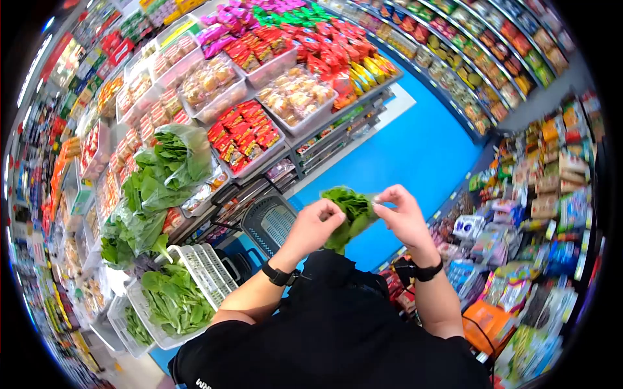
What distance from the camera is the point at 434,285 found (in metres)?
0.312

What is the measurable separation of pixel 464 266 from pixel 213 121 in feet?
5.020

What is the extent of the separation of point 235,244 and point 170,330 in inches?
40.92

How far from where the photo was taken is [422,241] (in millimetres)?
324

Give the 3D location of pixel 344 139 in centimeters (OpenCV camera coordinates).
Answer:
(29.0, -36.4, 147.7)

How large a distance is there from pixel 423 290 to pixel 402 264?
7.9cm

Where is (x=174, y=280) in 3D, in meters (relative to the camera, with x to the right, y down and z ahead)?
(-0.630, 0.447, 0.718)

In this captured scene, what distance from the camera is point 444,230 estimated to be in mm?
1273

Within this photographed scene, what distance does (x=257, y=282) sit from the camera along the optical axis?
38.4cm

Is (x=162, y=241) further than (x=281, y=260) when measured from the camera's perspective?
Yes

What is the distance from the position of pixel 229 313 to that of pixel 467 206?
6.201ft

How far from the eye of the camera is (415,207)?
0.348 meters

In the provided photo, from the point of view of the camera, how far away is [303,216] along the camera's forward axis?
15.96 inches

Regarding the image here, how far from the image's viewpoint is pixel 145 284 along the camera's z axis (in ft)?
2.113

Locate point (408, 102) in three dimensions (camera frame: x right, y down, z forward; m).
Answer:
(1.089, -0.900, 1.793)

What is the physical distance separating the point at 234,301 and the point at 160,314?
84.5cm

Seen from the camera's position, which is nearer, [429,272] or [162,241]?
[429,272]

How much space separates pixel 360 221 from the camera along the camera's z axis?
45.7cm

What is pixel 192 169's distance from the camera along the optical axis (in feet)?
2.209

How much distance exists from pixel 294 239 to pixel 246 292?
167 mm
